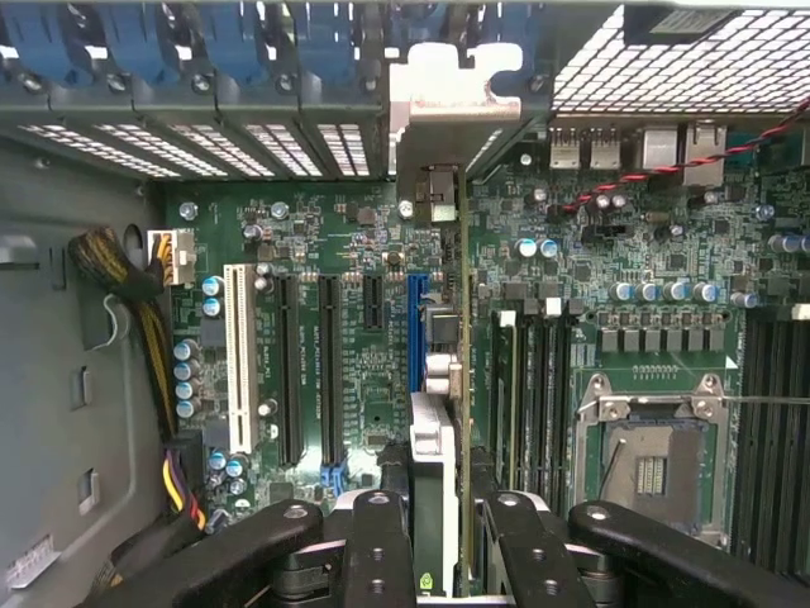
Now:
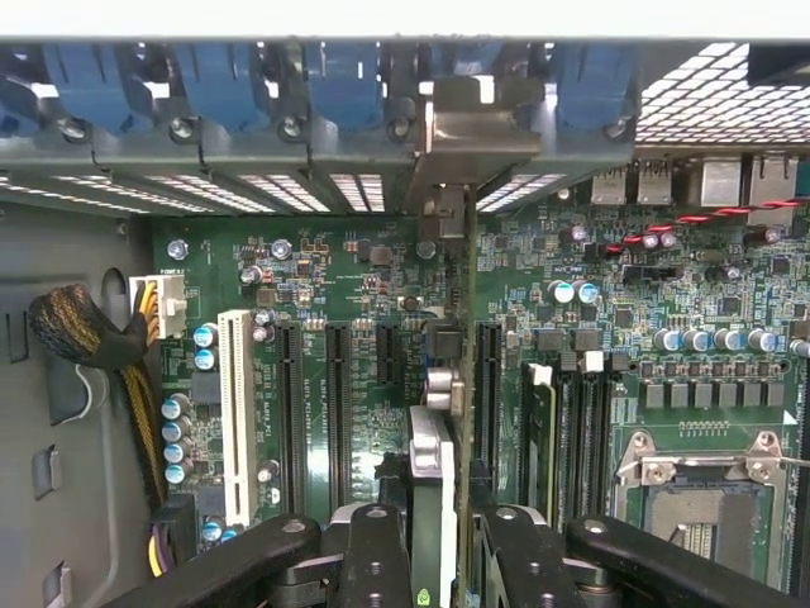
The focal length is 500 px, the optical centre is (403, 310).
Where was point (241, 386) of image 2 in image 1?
[244, 330]
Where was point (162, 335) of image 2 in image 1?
[175, 281]
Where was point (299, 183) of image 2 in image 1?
[293, 135]
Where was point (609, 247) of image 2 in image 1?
[565, 206]
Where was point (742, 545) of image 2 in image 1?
[689, 477]
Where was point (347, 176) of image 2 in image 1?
[331, 128]
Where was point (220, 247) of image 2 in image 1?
[226, 209]
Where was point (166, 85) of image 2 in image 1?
[189, 49]
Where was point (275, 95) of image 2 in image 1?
[273, 58]
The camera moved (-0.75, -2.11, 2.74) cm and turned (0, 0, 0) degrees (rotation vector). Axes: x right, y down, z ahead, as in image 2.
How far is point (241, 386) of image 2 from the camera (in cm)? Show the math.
In image 1: (244, 330)
Lens distortion: small
Without the rotation = (244, 330) rotated by (0, 0, 0) degrees = (244, 330)
Parallax in y = 330 - 386 = -56 px
Pixels from centre = 330 - 310 = 20 px
Depth = (focal length * move down - pixels from centre * move ahead) / parallax = (500 * (-2.11) - 20 * 2.74) / (-56) = (-1055 - 54.8) / (-56) = -1109.8 / (-56) = 19.8 cm
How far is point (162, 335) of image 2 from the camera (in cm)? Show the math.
In image 1: (175, 281)
Lens distortion: small
Without the rotation = (175, 281) rotated by (0, 0, 0) degrees = (175, 281)
Parallax in y = 281 - 335 = -54 px
Pixels from centre = 281 - 310 = -29 px
Depth = (focal length * move down - pixels from centre * move ahead) / parallax = (500 * (-2.11) - (-29) * 2.74) / (-54) = (-1055 - (-79.46)) / (-54) = -975.54 / (-54) = 18.1 cm
